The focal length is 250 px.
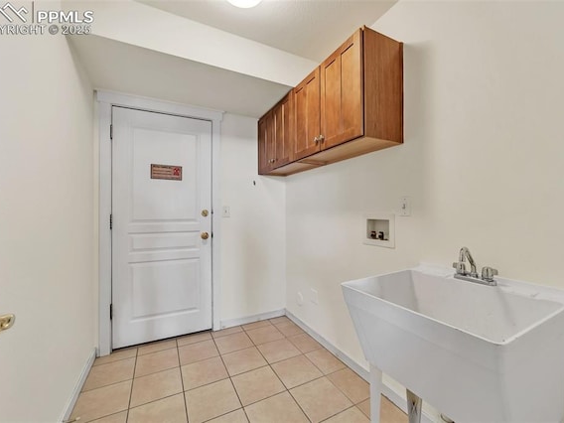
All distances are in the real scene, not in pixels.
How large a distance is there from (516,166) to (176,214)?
8.01 feet

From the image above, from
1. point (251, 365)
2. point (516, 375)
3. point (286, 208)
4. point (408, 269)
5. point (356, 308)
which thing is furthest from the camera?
point (286, 208)

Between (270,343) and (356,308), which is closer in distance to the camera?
(356,308)

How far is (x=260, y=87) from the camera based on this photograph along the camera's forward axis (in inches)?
82.4

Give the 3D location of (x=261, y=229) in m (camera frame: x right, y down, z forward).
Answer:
(-0.22, 0.21, 2.81)

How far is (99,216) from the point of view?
7.10 ft

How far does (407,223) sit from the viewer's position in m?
1.47

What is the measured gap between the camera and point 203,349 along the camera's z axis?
87.6 inches

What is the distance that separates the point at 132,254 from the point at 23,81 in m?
1.57

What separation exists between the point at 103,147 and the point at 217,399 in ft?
7.04

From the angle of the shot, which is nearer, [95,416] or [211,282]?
[95,416]

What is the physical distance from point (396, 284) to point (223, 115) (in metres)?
2.27

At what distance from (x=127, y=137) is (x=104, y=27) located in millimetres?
934

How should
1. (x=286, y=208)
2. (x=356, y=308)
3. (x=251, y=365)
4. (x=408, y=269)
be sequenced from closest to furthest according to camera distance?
(x=356, y=308), (x=408, y=269), (x=251, y=365), (x=286, y=208)

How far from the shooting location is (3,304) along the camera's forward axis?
2.94 ft

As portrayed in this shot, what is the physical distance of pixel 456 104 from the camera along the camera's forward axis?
123 cm

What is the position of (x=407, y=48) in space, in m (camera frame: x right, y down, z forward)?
(0.74, -0.96, 1.47)

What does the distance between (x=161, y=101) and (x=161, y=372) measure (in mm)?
2293

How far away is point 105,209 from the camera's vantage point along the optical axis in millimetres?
2185

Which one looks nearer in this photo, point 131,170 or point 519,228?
point 519,228

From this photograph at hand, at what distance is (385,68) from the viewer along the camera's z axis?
1433mm

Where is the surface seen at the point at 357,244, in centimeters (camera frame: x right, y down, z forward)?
(56, 24, 183)

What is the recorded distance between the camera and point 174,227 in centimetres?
242
